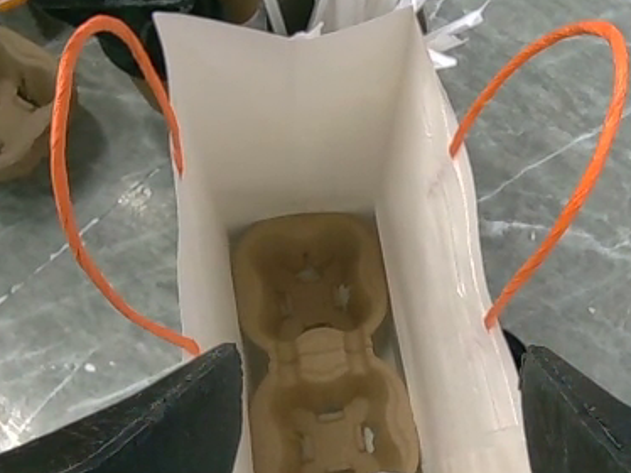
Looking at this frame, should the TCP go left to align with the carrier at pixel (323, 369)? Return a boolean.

true

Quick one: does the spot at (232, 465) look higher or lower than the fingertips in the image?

lower

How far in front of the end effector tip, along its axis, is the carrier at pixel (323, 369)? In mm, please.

161 mm

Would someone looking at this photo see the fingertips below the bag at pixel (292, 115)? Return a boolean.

true

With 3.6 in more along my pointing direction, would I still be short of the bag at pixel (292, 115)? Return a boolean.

true

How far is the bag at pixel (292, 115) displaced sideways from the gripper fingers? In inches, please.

2.1 in left

